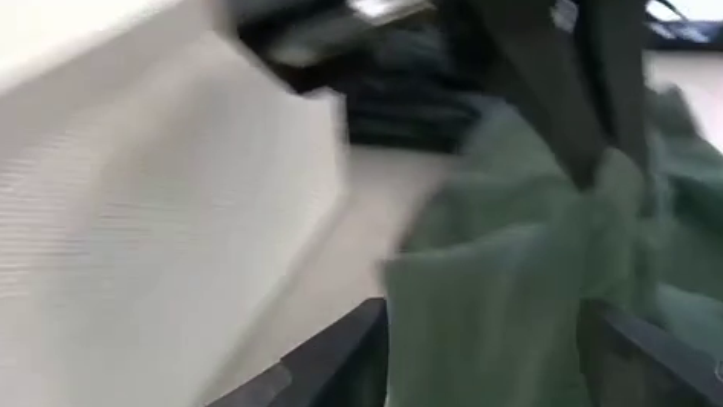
Moving straight along its axis, the tool tip reaches the level of the cloth at (716,265) after 19.1 cm.
With respect to the fingers, the cloth at (716,265) is located on the right.
